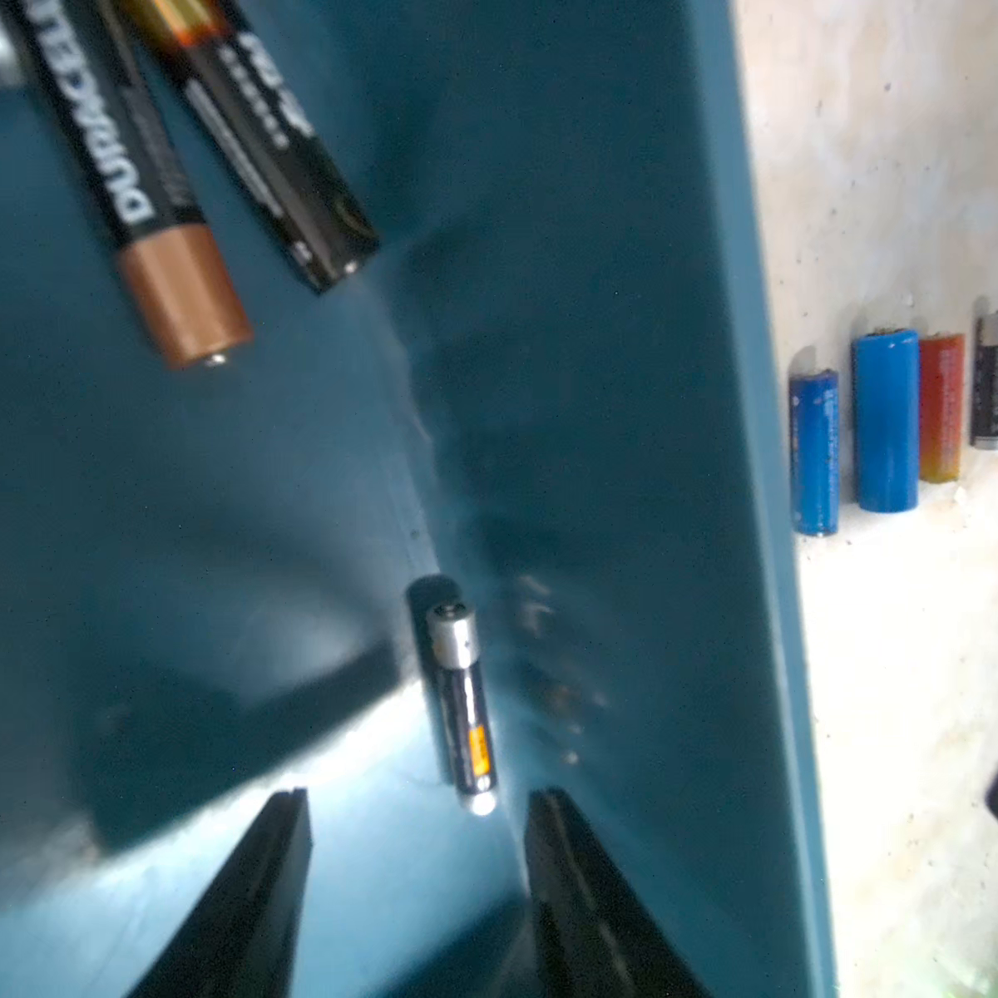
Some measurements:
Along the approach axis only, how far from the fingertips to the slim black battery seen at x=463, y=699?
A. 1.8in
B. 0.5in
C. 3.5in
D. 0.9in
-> D
